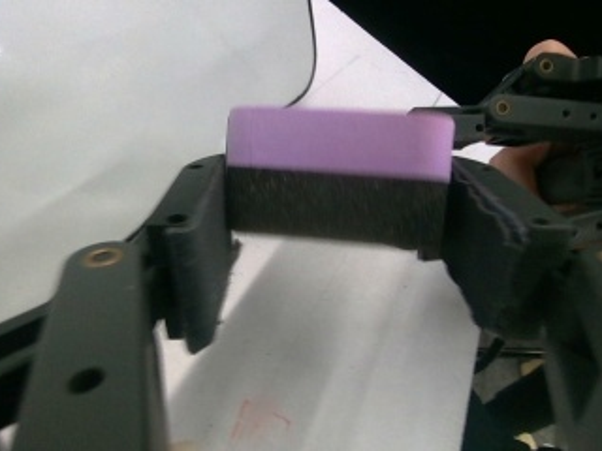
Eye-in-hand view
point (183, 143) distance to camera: 7.4 inches.
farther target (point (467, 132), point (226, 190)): Point (467, 132).
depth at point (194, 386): 6.9 inches.
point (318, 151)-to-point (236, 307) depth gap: 4.1 inches.
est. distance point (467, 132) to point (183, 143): 4.8 inches.
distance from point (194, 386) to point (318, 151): 4.9 inches.
